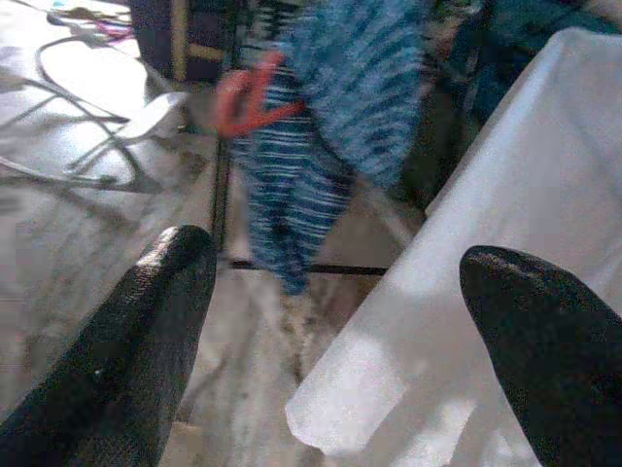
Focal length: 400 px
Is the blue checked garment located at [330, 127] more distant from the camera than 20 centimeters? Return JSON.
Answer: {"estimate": true}
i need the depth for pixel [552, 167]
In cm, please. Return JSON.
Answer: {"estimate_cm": 29.3}
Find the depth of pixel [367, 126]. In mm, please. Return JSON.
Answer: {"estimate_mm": 316}
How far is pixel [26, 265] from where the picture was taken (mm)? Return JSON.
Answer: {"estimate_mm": 831}
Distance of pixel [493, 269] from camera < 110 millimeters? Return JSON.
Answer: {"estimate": true}
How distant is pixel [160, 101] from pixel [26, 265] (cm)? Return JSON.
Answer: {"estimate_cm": 54.9}
